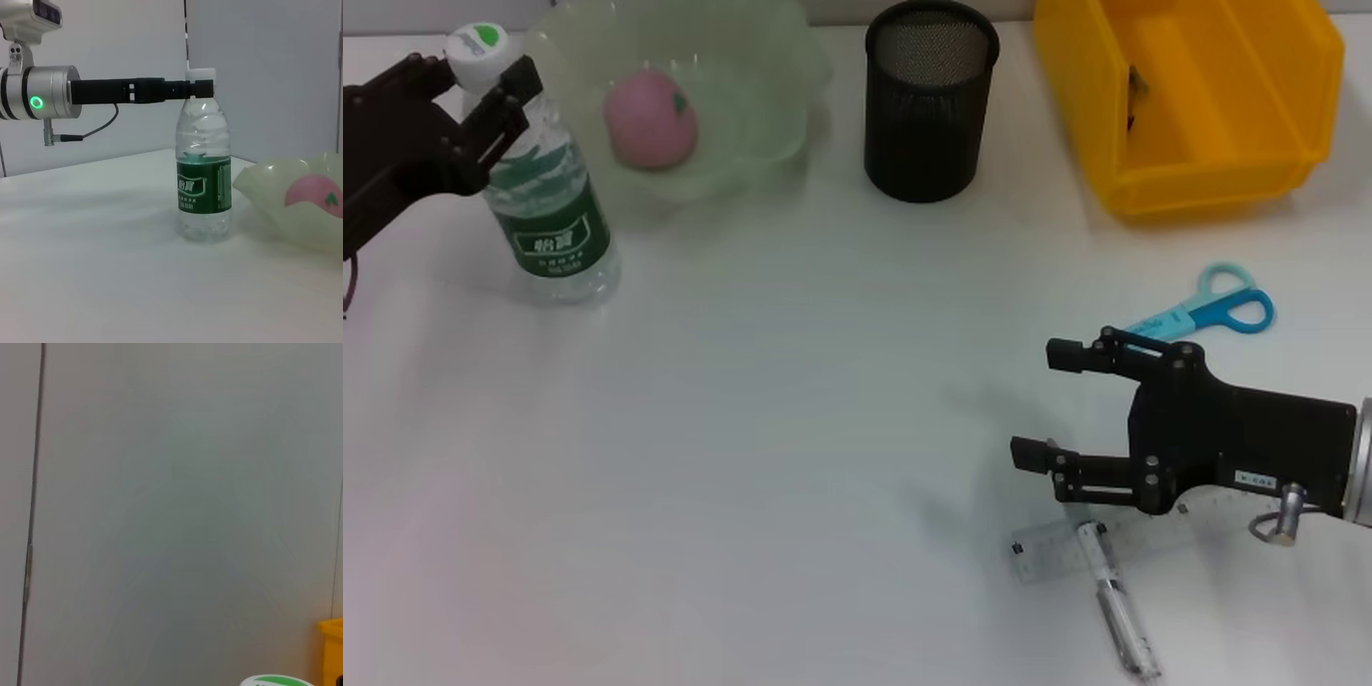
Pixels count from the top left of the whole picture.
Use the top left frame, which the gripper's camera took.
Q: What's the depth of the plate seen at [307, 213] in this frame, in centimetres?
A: Roughly 40.2 centimetres from the viewpoint.
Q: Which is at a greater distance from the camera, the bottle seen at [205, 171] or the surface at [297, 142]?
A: The surface at [297, 142], by depth.
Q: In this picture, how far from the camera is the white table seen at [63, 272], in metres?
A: Close to 0.424 metres.
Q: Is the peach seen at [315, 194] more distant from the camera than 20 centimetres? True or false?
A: True
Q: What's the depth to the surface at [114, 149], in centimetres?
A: The depth is 90.3 centimetres.
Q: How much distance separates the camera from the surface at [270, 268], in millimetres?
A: Looks like 411 millimetres.
